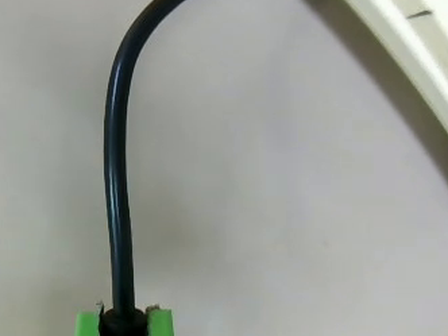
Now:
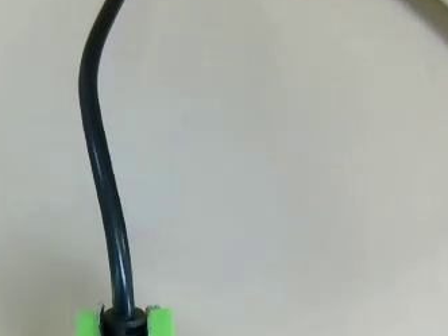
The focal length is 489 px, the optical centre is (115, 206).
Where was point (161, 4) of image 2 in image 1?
out of view
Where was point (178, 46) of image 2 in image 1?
out of view
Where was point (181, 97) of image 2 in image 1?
out of view
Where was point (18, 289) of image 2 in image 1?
out of view
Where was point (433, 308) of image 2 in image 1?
out of view
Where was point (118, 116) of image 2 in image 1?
out of view
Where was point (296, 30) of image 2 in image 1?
out of view
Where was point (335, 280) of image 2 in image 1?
out of view
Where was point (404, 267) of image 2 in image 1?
out of view
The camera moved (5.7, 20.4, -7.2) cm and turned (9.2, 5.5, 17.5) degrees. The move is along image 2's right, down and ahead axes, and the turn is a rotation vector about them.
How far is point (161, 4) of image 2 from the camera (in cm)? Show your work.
Same point in image 1: out of view, so can't triangulate
Estimated depth ≈ 28.0 cm
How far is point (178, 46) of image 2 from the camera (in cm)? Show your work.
Same point in image 1: out of view, so can't triangulate
Estimated depth ≈ 28.2 cm
